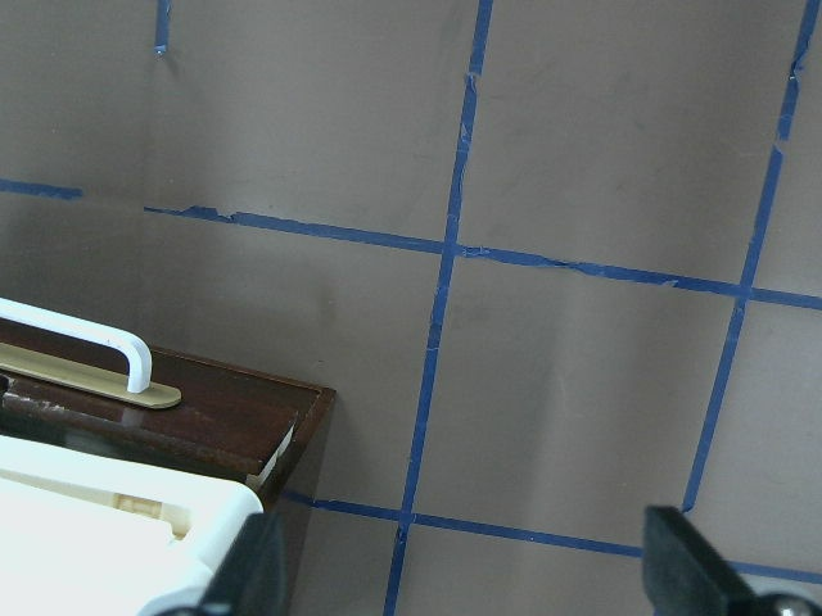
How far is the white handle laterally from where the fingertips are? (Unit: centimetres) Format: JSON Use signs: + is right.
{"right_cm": -17.5}

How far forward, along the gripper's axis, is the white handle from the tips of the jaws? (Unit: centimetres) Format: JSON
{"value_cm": 18.0}

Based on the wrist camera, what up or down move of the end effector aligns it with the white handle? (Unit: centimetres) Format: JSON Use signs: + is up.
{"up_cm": 1.8}

